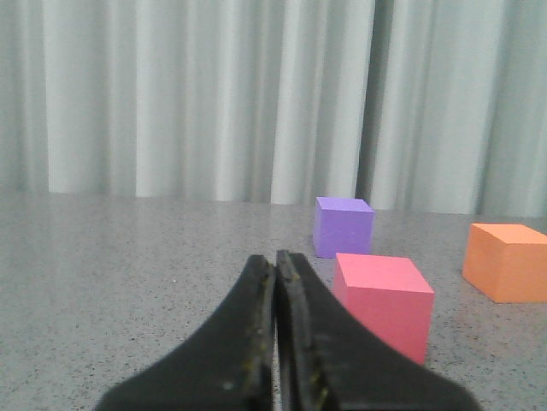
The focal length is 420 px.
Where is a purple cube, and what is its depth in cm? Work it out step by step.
Pixel: (343, 226)
Endpoints: (314, 226), (372, 230)
Size in the image = √((372 - 314)² + (230 - 226)²) = 58 px
Real size ≈ 6.8 cm
Depth = focal length × real size / size in the image = 420 × 6.8 / 58 = 49.2 cm
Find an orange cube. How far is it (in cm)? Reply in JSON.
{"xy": [506, 256], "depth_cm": 39.9}
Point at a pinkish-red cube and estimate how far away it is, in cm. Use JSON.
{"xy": [385, 291], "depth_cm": 28.6}
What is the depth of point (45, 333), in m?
0.316
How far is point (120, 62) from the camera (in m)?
0.699
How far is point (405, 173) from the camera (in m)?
0.756
